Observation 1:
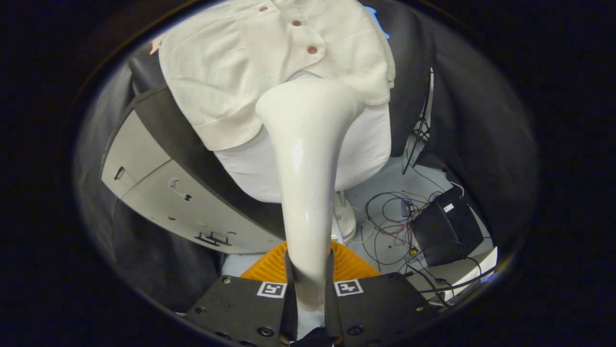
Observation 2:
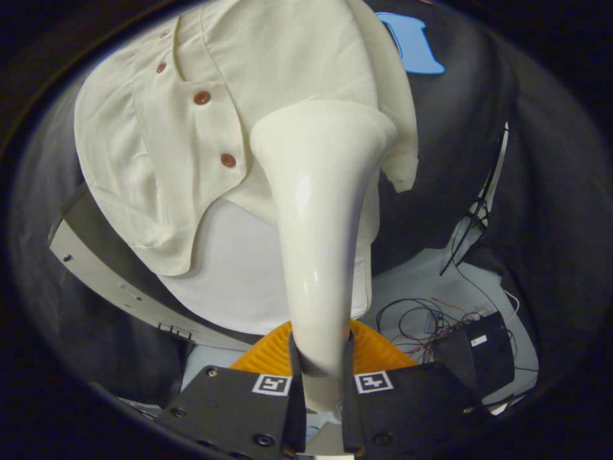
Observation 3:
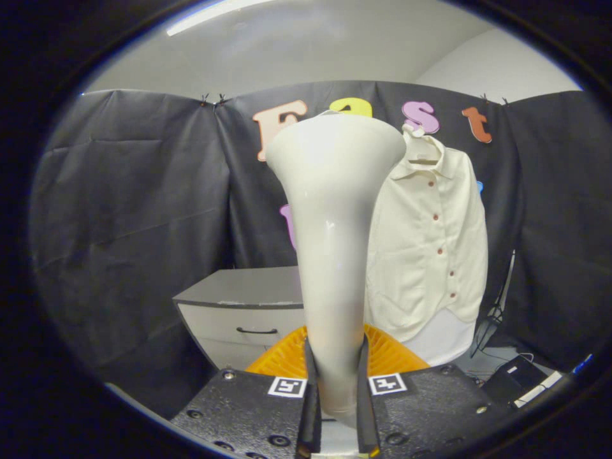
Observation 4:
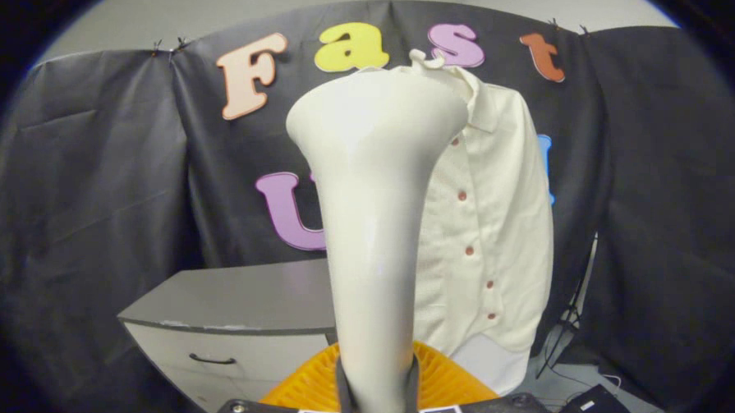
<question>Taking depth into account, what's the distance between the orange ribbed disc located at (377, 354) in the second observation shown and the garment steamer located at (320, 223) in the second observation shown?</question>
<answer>3.3 in</answer>
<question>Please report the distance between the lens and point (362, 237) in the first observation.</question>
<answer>36.3 in</answer>
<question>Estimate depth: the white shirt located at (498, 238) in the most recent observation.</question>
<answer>16.2 in</answer>
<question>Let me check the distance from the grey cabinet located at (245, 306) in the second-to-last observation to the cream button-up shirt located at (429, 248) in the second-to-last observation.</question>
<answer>19.1 in</answer>
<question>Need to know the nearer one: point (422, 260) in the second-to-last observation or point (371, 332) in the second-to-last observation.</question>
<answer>point (371, 332) in the second-to-last observation</answer>
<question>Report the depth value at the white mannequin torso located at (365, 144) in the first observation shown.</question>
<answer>11.6 in</answer>
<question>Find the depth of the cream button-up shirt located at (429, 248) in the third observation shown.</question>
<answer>18.0 in</answer>
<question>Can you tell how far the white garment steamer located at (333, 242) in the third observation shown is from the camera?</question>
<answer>3.7 in</answer>
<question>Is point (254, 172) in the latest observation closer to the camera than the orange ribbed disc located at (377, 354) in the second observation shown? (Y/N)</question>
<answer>N</answer>
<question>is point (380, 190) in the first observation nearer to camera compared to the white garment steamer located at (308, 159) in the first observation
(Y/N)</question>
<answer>N</answer>
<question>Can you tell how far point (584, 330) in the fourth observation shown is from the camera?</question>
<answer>35.2 in</answer>
